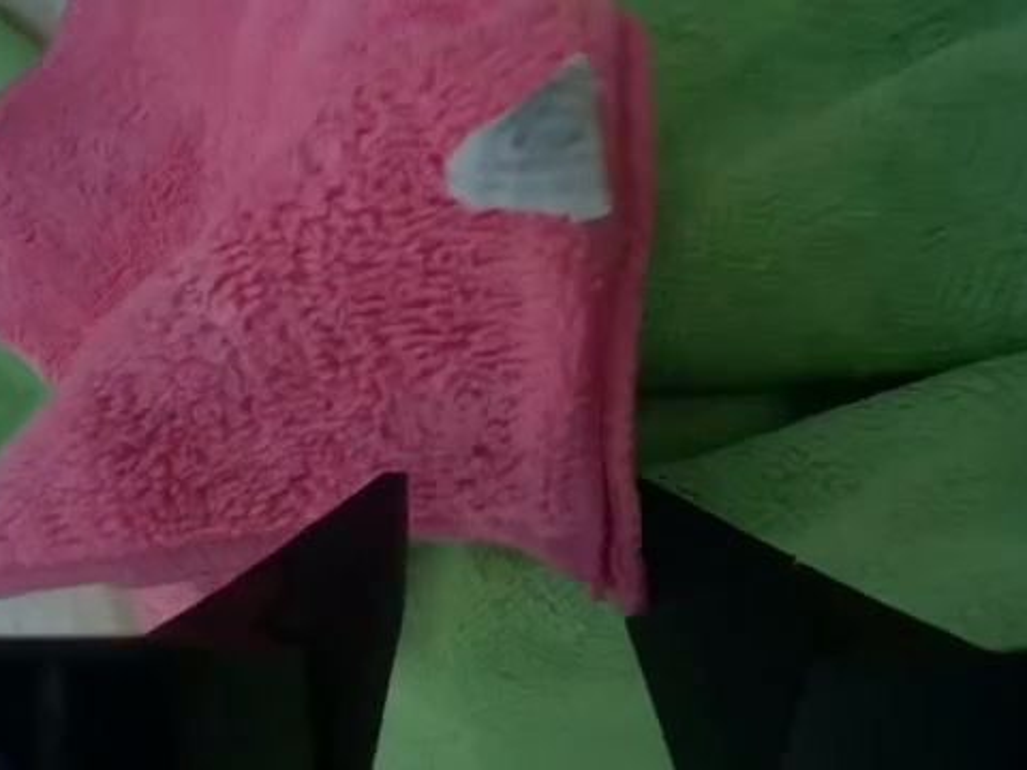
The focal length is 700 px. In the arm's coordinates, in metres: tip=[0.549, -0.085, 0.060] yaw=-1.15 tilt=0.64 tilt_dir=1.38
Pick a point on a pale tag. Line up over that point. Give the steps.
Pale tag: at (538, 148)
Spot straight below the gripper: (522, 512)
Gap right in the picture ≈ 0.008 m
Gap up in the picture ≈ 0.053 m
Picture right, in the arm's axes = (cos(yaw), sin(yaw)) = (cos(-1.15), sin(-1.15)) = (0.408, -0.913)
Picture up, in the arm's axes = (-sin(yaw), cos(yaw)) = (0.913, 0.408)
Move = gap right × picture right + gap up × picture up = 0.008 × (0.408, -0.913) + 0.053 × (0.913, 0.408) = (0.052, 0.014) m
Goal = tip + move = (0.549, -0.085) + (0.052, 0.014) = (0.601, -0.071) m
Distance to move = √(0.052² + 0.014²) = 0.054 m
Already lined up (within 0.02 m)? 0.054 ≥ 0.02, so no
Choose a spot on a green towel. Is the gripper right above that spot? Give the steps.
Green towel: at (882, 236)
Spot straight below the gripper: (522, 512)
Gap right in the picture ≈ 0.049 m
Gap up in the picture ≈ 0.042 m
Picture right, in the arm's axes = (cos(yaw), sin(yaw)) = (cos(-1.15), sin(-1.15)) = (0.408, -0.913)
Picture up, in the arm's axes = (-sin(yaw), cos(yaw)) = (0.913, 0.408)
Move = gap right × picture right + gap up × picture up = 0.049 × (0.408, -0.913) + 0.042 × (0.913, 0.408) = (0.058, -0.028) m
Goal = tip + move = (0.549, -0.085) + (0.058, -0.028) = (0.607, -0.113) m
Distance to move = √(0.058² + (-0.028)²) = 0.064 m
Lined up (within 0.02 m)? 0.064 ≥ 0.02, so no
